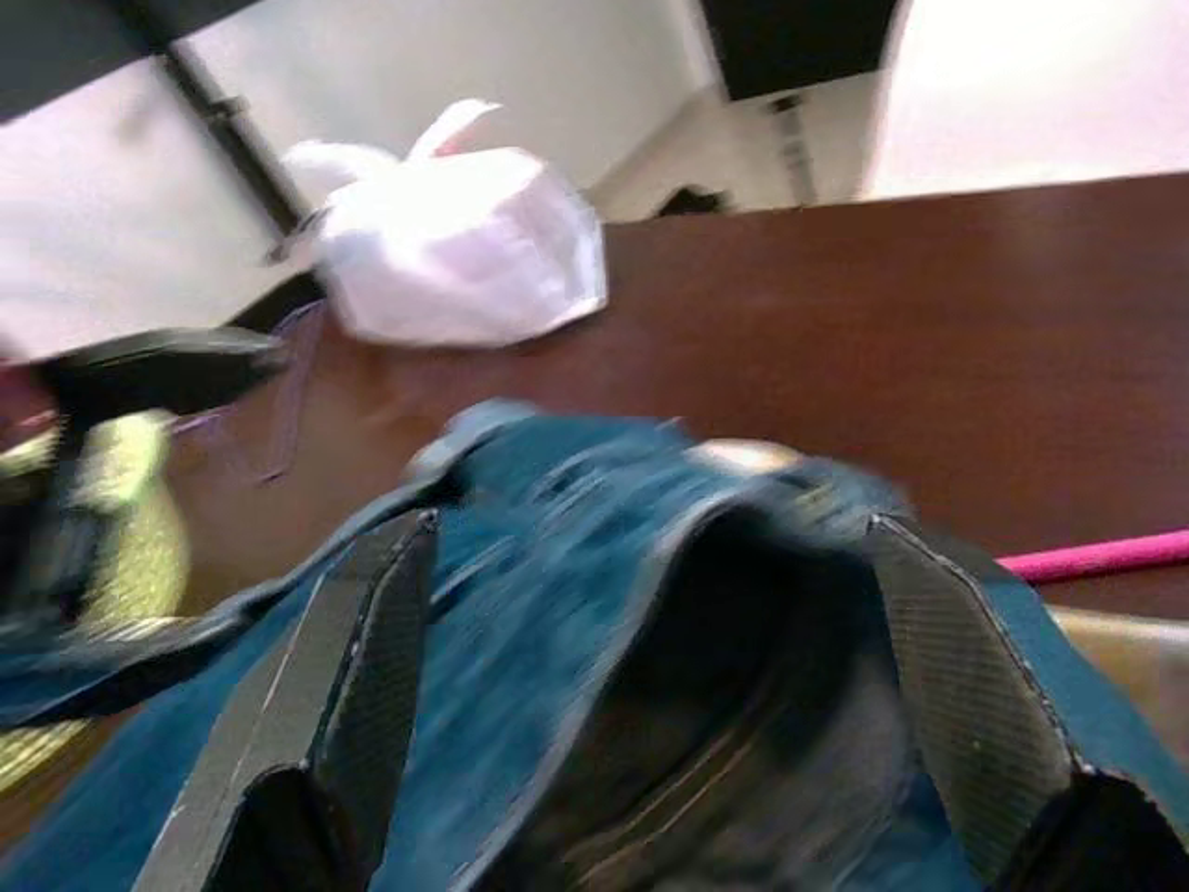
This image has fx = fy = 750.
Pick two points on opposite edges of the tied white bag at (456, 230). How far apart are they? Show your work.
True size: about 21.2 cm
Edges: (317, 266), (580, 198)
Size in the image = sqrt((580 - 317)^2 + (266 - 198)^2) = 272 px
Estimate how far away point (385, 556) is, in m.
0.091
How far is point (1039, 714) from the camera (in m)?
0.069
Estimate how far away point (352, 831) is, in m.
0.072
